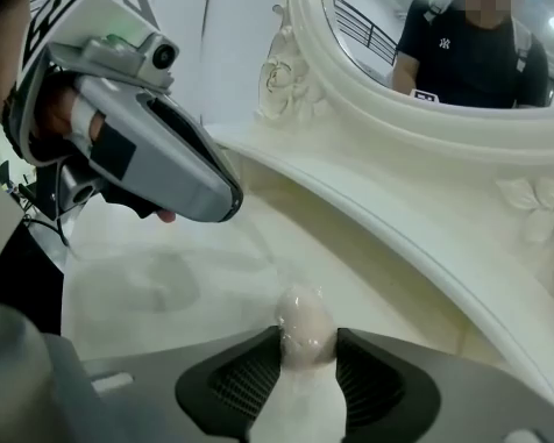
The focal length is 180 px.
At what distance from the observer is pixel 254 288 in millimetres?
166

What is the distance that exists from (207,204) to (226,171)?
25 mm

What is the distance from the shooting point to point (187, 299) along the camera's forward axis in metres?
0.158

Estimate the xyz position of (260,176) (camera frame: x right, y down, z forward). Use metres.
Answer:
(-0.031, -0.081, 0.320)

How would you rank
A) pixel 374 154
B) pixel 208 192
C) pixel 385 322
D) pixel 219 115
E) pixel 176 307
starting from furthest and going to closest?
pixel 219 115 > pixel 374 154 > pixel 176 307 > pixel 385 322 > pixel 208 192

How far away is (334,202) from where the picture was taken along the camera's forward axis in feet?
0.456

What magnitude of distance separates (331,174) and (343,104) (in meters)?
0.122

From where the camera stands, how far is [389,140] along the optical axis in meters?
0.171

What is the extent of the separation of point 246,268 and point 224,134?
0.762 feet

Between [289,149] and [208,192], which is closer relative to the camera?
[208,192]

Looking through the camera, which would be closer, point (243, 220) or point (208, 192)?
point (208, 192)

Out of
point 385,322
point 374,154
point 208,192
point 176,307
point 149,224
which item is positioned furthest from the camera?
point 149,224

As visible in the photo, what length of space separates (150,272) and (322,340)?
198 mm

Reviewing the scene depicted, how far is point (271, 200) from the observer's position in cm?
29.6

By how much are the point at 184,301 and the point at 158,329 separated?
0.116ft

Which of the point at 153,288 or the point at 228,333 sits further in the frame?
the point at 153,288

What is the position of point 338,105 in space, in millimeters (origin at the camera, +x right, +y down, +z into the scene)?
(77, -163, 215)

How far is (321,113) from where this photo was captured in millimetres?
252

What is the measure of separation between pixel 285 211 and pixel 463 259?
0.752 ft

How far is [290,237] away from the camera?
22.6 centimetres

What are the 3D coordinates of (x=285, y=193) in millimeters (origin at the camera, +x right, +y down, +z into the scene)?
(15, -49, 313)

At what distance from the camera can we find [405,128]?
0.147 metres

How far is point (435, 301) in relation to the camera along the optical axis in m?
0.136
